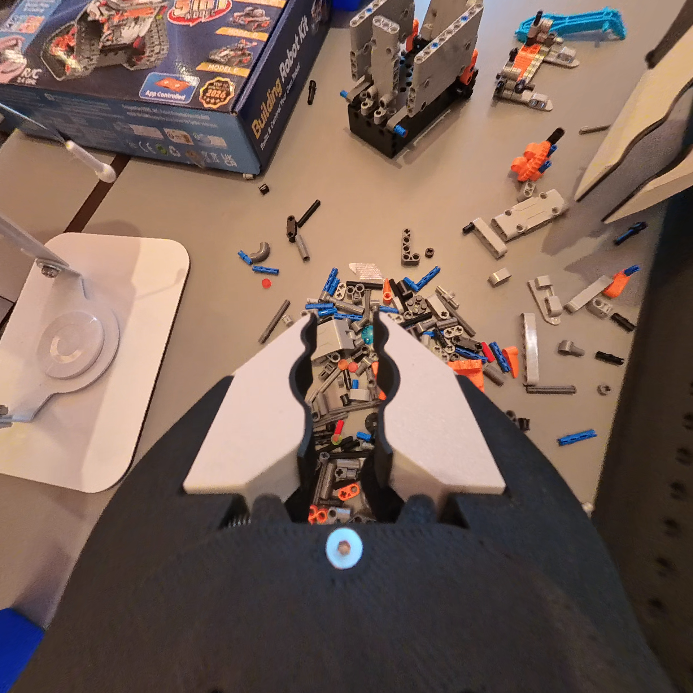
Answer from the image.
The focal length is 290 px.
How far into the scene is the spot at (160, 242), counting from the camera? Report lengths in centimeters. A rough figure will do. Approx. 28 cm
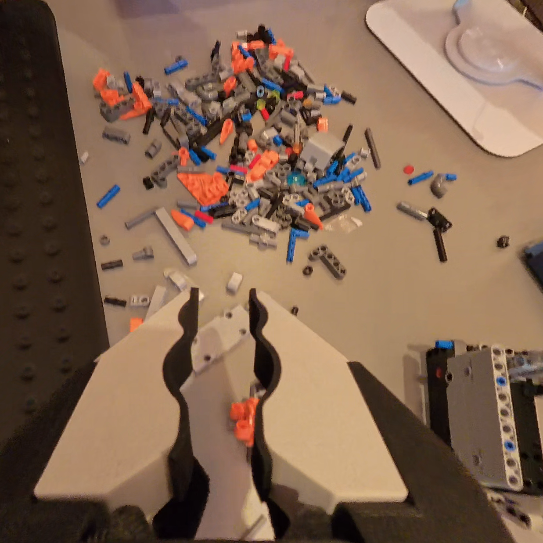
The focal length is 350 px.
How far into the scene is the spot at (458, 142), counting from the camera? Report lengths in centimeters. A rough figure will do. Approx. 39 cm
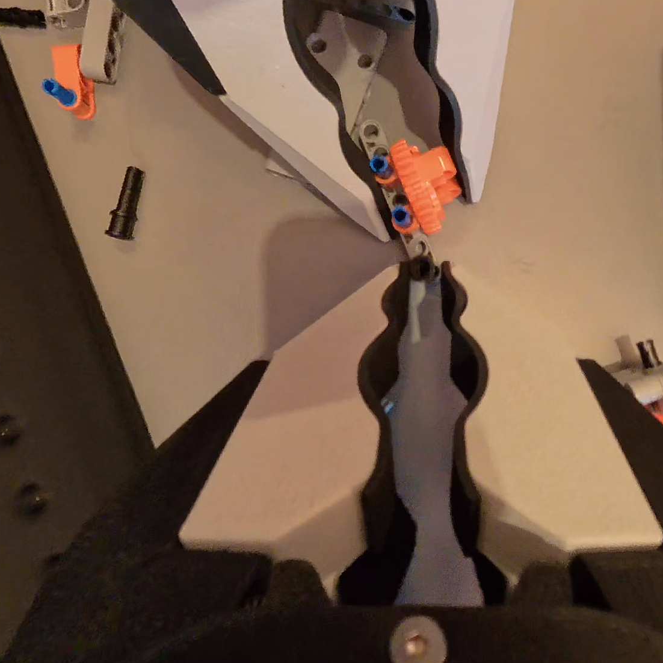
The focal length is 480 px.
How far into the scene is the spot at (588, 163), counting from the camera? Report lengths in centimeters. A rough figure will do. Approx. 15 cm
